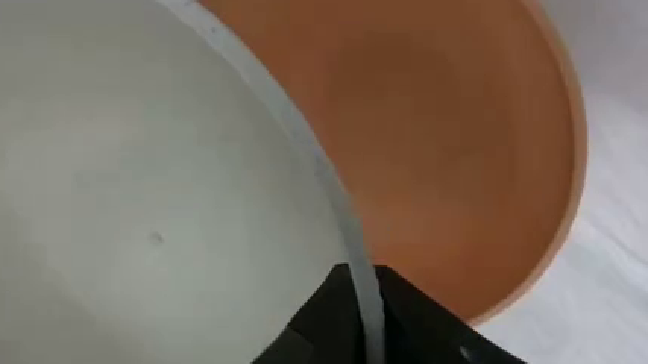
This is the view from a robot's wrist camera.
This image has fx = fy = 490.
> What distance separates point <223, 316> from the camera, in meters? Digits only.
0.134
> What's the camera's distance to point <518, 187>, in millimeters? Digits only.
210
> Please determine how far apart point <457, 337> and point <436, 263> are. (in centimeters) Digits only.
16.8
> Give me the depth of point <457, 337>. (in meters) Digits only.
0.070
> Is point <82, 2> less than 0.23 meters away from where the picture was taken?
yep
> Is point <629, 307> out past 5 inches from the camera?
yep
